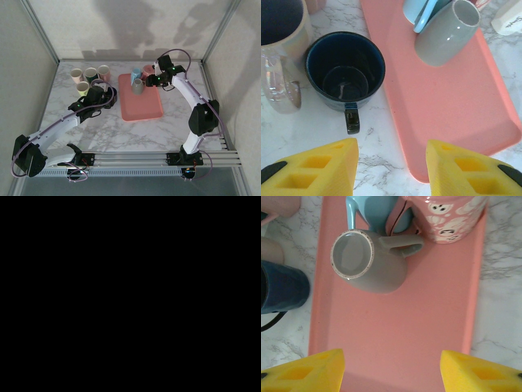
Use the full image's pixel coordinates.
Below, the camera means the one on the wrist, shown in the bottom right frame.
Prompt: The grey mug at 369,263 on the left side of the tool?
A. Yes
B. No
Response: A.

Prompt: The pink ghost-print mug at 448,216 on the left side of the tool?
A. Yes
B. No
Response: B.

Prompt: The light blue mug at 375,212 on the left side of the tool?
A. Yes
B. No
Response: A.

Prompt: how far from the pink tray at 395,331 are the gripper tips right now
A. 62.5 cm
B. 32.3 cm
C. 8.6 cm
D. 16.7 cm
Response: D.

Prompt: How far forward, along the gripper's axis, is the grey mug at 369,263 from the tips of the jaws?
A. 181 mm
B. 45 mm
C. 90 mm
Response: C.

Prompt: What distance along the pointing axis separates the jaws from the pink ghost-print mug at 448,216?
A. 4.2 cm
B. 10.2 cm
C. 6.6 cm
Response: B.

